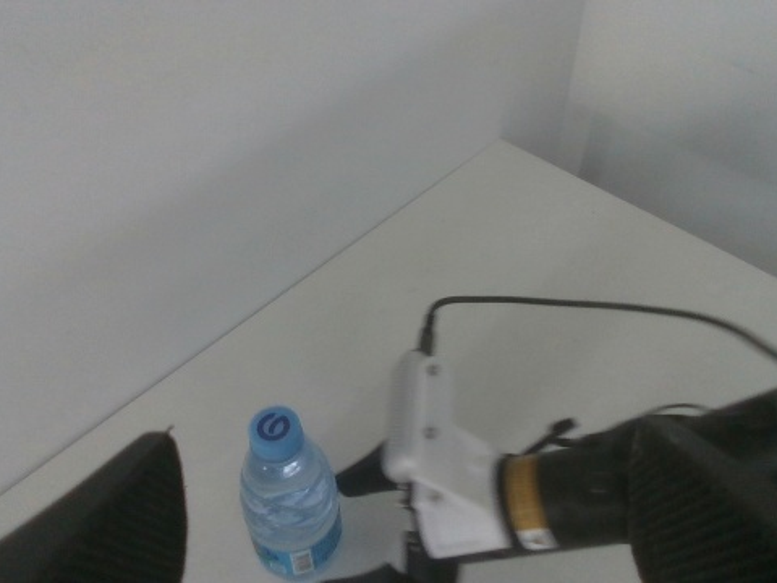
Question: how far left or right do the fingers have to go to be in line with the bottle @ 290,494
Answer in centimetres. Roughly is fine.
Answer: Left 6 cm

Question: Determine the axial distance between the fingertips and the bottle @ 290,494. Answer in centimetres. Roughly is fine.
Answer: 27 cm

